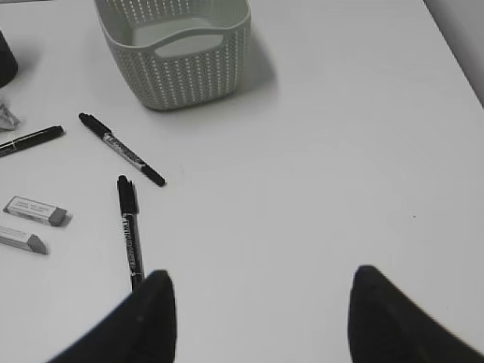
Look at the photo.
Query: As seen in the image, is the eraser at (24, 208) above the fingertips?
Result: yes
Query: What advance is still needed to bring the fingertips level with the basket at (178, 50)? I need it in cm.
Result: about 41.6 cm
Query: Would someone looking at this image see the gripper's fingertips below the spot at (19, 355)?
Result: no
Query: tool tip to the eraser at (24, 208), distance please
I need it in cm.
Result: about 37.6 cm
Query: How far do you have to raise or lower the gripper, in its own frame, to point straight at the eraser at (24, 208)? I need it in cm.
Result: 10.3 cm down
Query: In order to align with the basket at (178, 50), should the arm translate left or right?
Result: left
